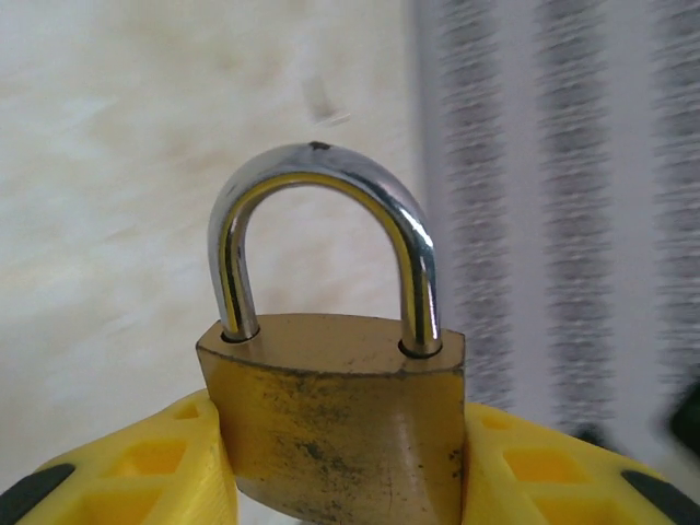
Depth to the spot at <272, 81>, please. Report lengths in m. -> 0.341 metres
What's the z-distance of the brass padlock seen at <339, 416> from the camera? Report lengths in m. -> 0.077 metres
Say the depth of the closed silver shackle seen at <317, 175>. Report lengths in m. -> 0.074 metres
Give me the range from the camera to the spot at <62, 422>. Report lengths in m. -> 0.196 metres
